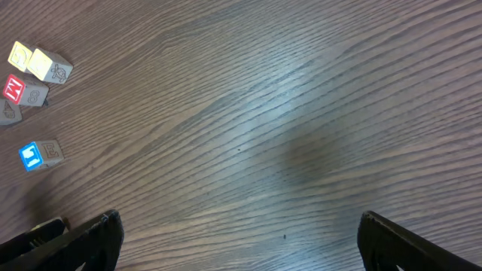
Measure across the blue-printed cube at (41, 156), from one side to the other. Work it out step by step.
Actual span ≈ 3.6 cm
Edges: (36, 141), (46, 167)
Apparent span = √((46 - 36)² + (167 - 141)²) = 28 px
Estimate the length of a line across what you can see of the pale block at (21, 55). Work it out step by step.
Actual span ≈ 3.3 cm
Edges: (18, 69), (25, 43)
Apparent span = √((25 - 18)² + (69 - 43)²) = 27 px
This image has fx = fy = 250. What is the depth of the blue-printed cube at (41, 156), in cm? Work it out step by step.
Depth = focal length × actual span / apparent span = 250 × 3.6 / 28 = 32.1 cm
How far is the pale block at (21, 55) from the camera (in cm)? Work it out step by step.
Depth = focal length × actual span / apparent span = 250 × 3.3 / 27 = 30.6 cm
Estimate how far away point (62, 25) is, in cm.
32.5
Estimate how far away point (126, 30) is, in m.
0.305
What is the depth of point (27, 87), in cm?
31.1
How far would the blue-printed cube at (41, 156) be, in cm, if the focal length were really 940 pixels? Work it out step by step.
Depth = focal length × actual span / apparent span = 940 × 3.6 / 28 = 120.9 cm
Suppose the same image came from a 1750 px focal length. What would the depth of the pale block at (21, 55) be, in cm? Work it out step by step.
Depth = focal length × actual span / apparent span = 1750 × 3.3 / 27 = 213.9 cm
